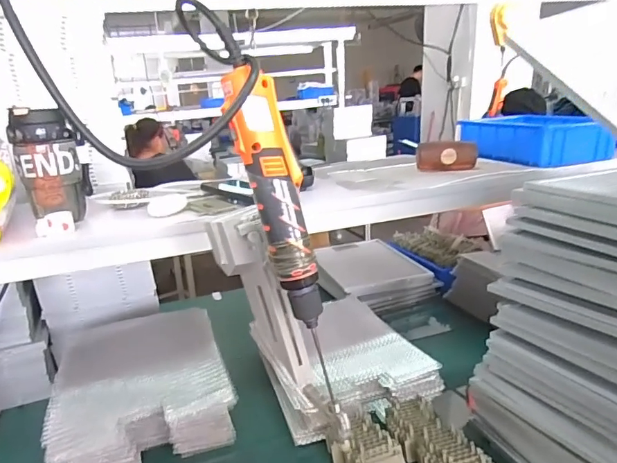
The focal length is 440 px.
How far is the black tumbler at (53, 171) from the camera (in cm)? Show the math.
Edges: (27, 107), (69, 231)
Actual span ≈ 17.9 cm
Span in pixels = sqrt((69 - 27)^2 + (231 - 107)^2) = 131 px
Depth = focal length * actual span / span in pixels = 440 * 17.9 / 131 = 60.1 cm
